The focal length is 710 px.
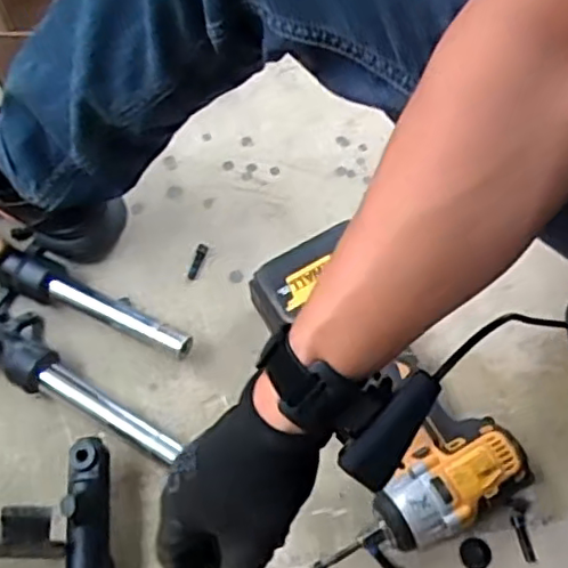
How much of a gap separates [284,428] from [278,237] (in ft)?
1.234

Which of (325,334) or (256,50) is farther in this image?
(256,50)

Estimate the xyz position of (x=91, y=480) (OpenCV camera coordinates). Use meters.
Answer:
(-0.153, 0.156, 0.564)

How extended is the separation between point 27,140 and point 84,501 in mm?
296

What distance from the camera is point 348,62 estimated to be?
1.256 feet

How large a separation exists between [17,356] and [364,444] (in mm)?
368

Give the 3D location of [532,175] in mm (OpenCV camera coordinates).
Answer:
(109, -48, 311)

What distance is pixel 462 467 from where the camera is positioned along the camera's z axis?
1.787 feet

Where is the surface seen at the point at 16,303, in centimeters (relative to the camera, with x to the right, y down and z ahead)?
(-26.1, 1.9, 68.7)

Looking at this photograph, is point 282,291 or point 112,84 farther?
point 282,291

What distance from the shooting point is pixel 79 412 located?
630mm

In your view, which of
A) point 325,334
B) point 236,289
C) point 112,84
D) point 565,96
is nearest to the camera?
point 565,96

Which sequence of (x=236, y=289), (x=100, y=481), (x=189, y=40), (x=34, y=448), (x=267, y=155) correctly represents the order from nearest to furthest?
(x=189, y=40), (x=100, y=481), (x=34, y=448), (x=236, y=289), (x=267, y=155)

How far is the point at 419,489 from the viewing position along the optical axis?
1.768 ft

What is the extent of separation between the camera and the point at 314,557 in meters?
0.575

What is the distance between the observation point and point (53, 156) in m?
0.594

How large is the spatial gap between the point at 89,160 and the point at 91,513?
0.280 meters

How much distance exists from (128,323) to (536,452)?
37.5 cm

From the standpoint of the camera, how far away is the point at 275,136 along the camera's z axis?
2.552ft

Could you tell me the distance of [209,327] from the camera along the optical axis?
67.3 cm

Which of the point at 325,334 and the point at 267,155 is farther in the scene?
the point at 267,155

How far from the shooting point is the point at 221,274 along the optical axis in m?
0.700

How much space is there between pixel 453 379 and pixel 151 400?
0.901 ft
